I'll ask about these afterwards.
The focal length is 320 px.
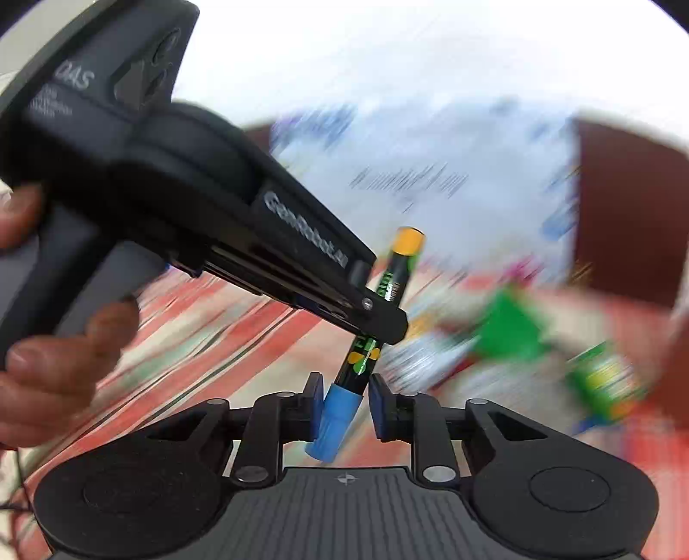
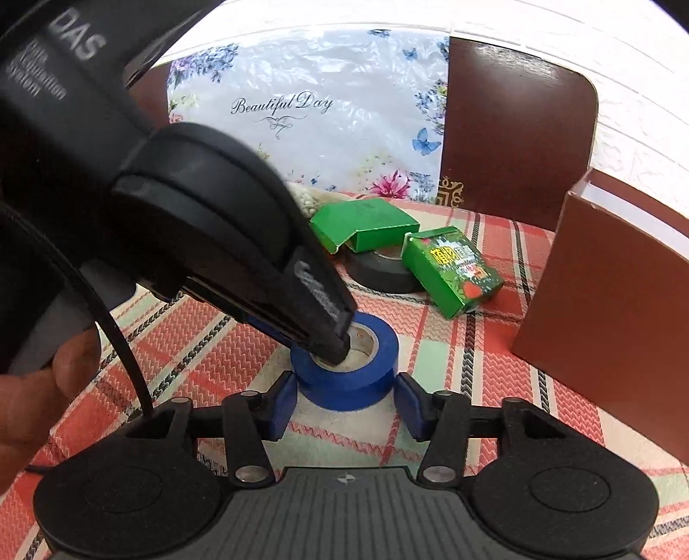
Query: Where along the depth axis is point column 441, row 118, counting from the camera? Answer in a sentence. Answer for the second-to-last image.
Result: From where the picture was taken, point column 441, row 118 is about 359 mm away.
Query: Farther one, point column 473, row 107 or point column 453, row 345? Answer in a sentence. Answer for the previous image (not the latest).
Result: Of the pair point column 473, row 107 and point column 453, row 345, the one farther out is point column 473, row 107.
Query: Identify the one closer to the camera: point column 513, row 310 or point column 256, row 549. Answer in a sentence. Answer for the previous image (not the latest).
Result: Looking at point column 513, row 310 and point column 256, row 549, the camera sits closer to point column 256, row 549.
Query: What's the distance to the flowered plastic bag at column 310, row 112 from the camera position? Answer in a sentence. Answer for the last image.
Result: The estimated depth of the flowered plastic bag at column 310, row 112 from the camera is 388 mm.
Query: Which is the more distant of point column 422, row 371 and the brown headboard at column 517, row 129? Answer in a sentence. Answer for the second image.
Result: As for point column 422, row 371 and the brown headboard at column 517, row 129, the farther away is the brown headboard at column 517, row 129.
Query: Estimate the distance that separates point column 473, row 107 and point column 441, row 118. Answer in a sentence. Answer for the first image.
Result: Point column 473, row 107 and point column 441, row 118 are 47 mm apart.
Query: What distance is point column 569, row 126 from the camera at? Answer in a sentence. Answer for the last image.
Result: Relative to the camera, point column 569, row 126 sits at a depth of 292 mm.
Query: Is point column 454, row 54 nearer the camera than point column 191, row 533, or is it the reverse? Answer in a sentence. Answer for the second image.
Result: The nearer to the camera, of point column 454, row 54 and point column 191, row 533, is point column 191, row 533.
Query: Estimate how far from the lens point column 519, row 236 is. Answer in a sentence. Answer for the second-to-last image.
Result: In camera coordinates, point column 519, row 236 has a depth of 379 mm.
